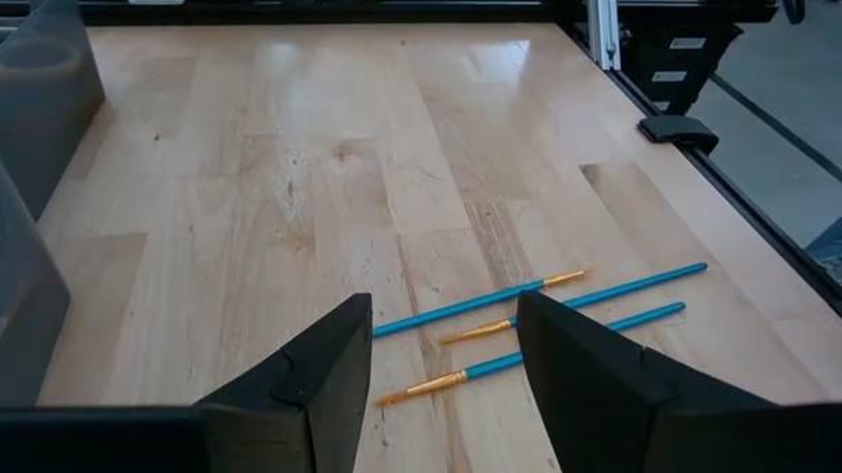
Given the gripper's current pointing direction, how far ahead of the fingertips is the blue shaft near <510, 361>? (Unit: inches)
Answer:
~3.2 in
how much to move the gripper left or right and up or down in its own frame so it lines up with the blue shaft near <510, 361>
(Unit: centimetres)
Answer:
4.1 cm to the right; 7.6 cm down
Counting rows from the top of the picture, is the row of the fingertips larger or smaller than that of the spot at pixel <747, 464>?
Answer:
smaller
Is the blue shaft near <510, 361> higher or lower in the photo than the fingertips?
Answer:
lower
